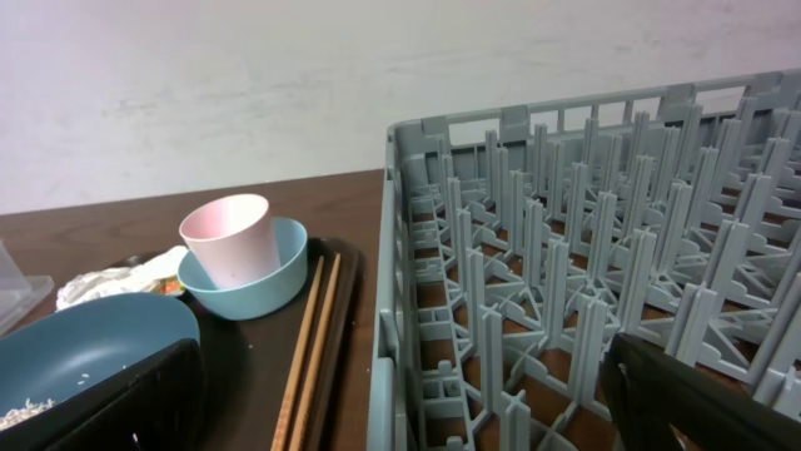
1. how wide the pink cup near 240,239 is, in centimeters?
6.5
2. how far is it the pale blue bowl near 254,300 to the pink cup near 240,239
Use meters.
0.055
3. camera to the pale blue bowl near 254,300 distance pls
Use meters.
0.345
